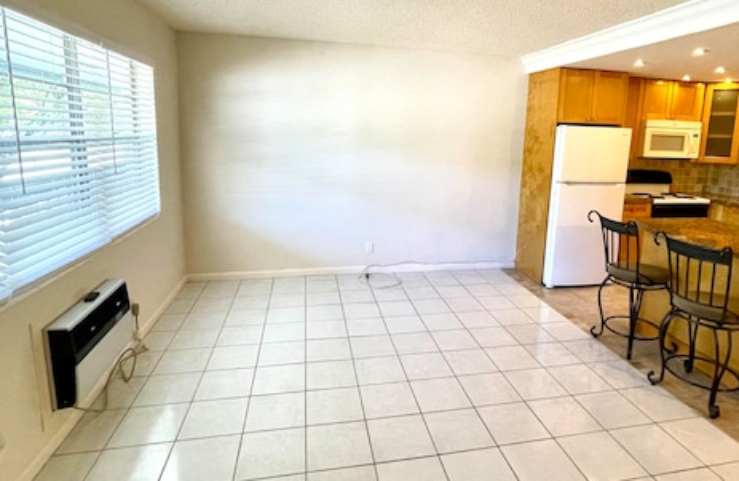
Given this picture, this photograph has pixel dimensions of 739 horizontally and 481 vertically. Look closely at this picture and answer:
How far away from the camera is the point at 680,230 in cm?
331

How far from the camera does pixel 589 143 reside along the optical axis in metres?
4.81

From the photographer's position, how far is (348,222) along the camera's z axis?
543 centimetres

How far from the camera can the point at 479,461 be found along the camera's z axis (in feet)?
7.52

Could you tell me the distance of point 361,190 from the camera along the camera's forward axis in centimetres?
539

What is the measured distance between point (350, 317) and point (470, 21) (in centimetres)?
250

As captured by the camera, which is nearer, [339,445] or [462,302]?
[339,445]

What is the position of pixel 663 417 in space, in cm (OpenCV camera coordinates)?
(161, 97, 260)

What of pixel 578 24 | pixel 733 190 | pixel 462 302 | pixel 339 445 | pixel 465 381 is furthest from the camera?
pixel 733 190

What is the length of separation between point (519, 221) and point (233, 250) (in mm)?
3119

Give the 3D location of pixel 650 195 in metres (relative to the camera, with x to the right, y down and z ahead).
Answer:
(3.18, -0.51, 5.49)

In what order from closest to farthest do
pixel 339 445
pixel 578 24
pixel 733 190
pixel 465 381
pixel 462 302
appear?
pixel 339 445, pixel 465 381, pixel 578 24, pixel 462 302, pixel 733 190

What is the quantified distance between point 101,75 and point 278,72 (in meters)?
2.10

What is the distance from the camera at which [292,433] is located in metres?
2.57

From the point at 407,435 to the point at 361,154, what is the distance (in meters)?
3.37

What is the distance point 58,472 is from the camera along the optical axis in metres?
2.33

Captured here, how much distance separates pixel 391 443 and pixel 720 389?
6.70 ft

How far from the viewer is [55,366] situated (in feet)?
8.09

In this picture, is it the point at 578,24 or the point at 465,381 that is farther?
the point at 578,24

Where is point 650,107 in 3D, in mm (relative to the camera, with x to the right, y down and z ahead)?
(3041, -1433, 5286)

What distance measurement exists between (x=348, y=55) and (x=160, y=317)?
2.98m

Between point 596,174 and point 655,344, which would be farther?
point 596,174

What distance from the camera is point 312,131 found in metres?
5.21
